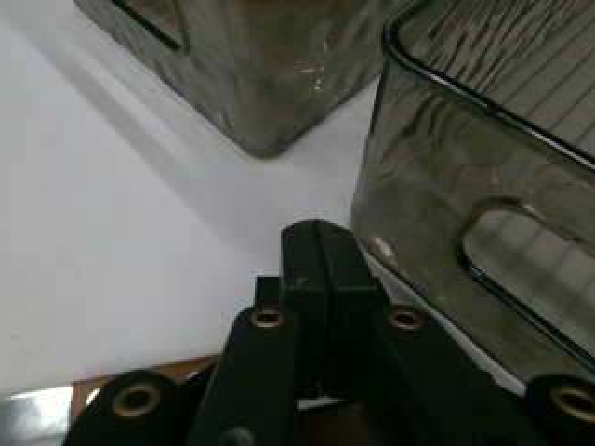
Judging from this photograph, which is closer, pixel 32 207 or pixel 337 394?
pixel 337 394

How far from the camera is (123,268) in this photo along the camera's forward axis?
0.136 meters

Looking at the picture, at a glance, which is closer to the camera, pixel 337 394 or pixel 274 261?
pixel 337 394

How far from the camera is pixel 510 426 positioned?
0.049m

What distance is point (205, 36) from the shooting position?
0.400 feet

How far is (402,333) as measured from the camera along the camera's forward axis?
0.217 feet

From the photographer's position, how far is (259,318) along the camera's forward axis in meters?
0.068

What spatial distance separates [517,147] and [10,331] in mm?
150

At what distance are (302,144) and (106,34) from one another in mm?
119

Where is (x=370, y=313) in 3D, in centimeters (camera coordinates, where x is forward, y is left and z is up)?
(7.4, -1.3, -1.6)

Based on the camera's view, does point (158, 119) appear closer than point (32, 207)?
No

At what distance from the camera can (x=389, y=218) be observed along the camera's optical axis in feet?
0.383

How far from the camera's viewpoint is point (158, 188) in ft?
0.497

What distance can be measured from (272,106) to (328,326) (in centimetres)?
8.5

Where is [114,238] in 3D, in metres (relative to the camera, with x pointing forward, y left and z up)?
(0.141, 0.066, -0.006)

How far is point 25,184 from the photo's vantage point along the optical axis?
15.2 centimetres

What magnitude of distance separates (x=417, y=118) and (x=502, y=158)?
0.018 m

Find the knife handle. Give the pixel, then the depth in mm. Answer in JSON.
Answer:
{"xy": [86, 385], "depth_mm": 114}
